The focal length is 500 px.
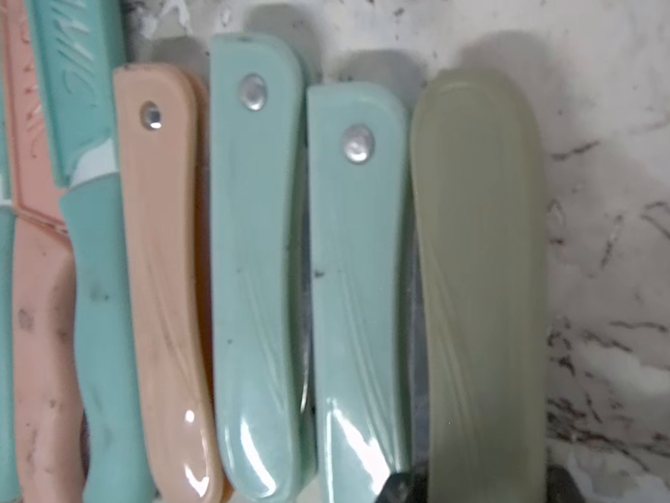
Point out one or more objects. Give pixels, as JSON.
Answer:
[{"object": "olive-green folded fruit knife", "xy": [478, 277]}]

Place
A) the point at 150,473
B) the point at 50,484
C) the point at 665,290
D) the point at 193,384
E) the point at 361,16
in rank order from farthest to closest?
1. the point at 50,484
2. the point at 150,473
3. the point at 193,384
4. the point at 361,16
5. the point at 665,290

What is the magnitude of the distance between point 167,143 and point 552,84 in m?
0.084

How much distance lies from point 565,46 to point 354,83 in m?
0.038

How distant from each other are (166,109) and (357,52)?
0.045 metres

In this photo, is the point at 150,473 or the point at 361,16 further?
the point at 150,473

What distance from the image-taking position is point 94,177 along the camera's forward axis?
13.8cm

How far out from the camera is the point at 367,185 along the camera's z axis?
0.308 ft

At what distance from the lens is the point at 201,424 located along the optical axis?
0.130 meters

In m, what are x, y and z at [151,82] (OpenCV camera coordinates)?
(-0.038, -0.035, 0.121)

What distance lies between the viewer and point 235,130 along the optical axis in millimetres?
109

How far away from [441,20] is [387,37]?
0.012 metres

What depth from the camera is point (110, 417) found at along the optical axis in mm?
148

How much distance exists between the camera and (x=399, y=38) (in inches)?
3.71

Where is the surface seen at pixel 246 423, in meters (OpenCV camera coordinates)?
(-0.018, 0.035, 0.123)

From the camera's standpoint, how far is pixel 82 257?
14.3cm

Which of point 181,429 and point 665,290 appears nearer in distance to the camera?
point 665,290

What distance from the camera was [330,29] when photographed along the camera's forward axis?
102 mm
